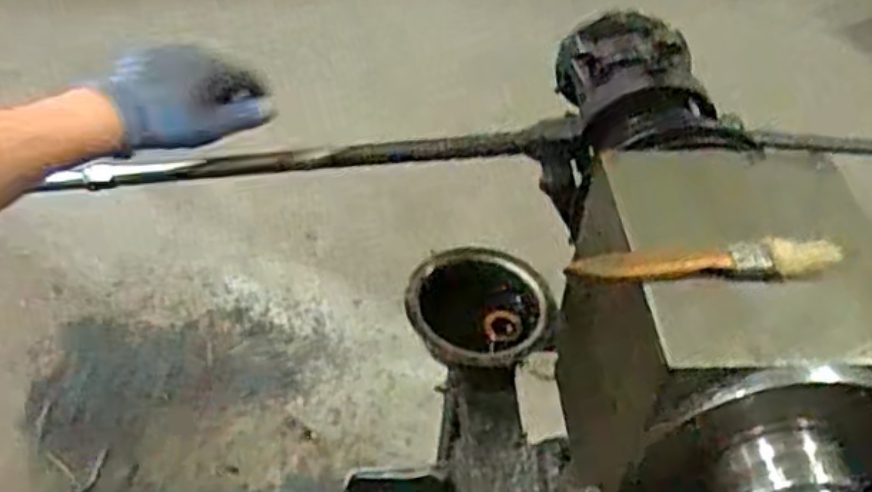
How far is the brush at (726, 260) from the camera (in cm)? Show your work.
Opposite edges: (570, 262), (843, 257)
Physical size across the line of sight ≈ 15.0 cm
Size in pixels = √((843 - 570)² + (262 - 257)²) = 273 px
Focal length ≈ 860 px
Depth = focal length × physical size / size in pixels = 860 × 15.0 / 273 = 47.3 cm
